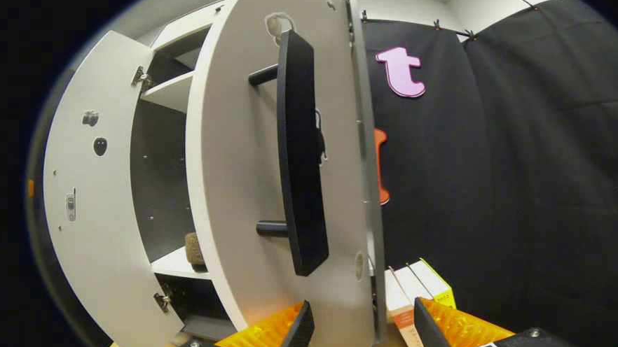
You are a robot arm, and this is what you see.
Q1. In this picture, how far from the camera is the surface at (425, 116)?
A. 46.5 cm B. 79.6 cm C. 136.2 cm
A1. B

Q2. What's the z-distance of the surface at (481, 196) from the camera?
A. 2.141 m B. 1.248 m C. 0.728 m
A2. C

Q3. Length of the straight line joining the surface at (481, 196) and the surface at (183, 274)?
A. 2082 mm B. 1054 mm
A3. B

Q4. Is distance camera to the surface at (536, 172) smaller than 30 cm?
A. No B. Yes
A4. A

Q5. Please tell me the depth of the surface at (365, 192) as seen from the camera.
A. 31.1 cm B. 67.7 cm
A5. A

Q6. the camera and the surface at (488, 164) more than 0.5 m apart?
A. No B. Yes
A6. B

